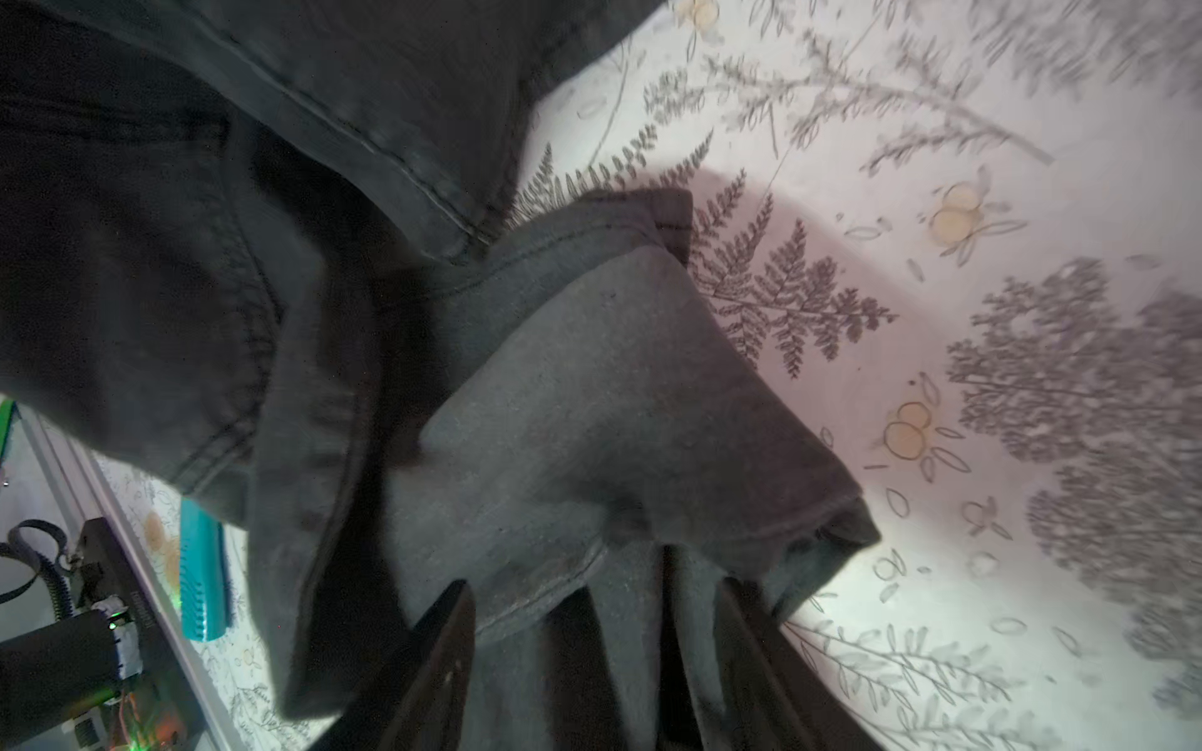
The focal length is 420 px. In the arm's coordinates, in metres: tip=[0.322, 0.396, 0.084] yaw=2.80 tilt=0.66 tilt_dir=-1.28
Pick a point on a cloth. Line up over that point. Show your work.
Cloth: pixel (586, 423)
Going straight down, the gripper lands at: (643, 546)
Error right in the image ≈ -0.007 m
Error up in the image ≈ 0.037 m
Image right, in the arm's axes = (cos(yaw), sin(yaw)) = (cos(2.80), sin(2.80)) = (-0.942, 0.335)
Image up, in the arm's axes = (-sin(yaw), cos(yaw)) = (-0.335, -0.942)
Move = error right * image right + error up * image up = -0.007 * (-0.942, 0.335) + 0.037 * (-0.335, -0.942) = (-0.006, -0.037) m
Target = tip + move = (0.322, 0.396) + (-0.006, -0.037) = (0.316, 0.359) m
Length of the move = sqrt((-0.006)^2 + (-0.037)^2) = 0.037 m
Lined up before moving (within 0.02 m)? 0.037 >= 0.02, so no
